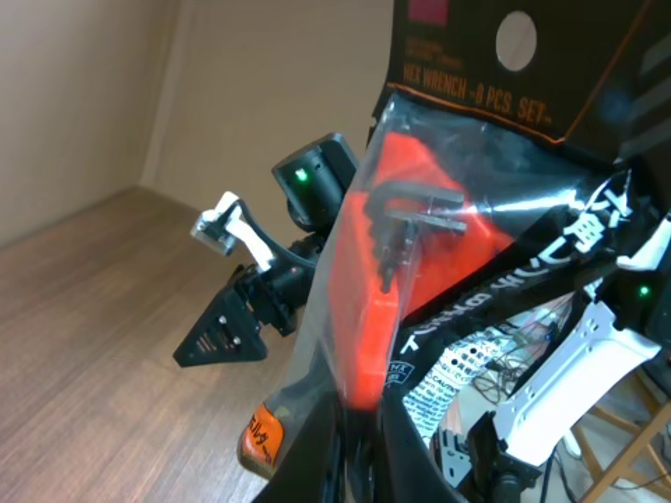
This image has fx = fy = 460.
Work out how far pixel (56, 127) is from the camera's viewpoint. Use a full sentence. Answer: From where the picture was taken, pixel (56, 127) is about 73.6 centimeters away.
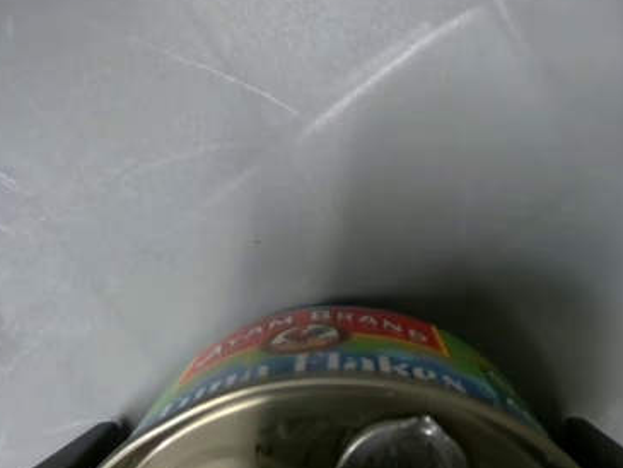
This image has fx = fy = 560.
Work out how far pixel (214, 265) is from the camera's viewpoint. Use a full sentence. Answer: From where the picture was taken, pixel (214, 265) is about 9.6 centimeters away.
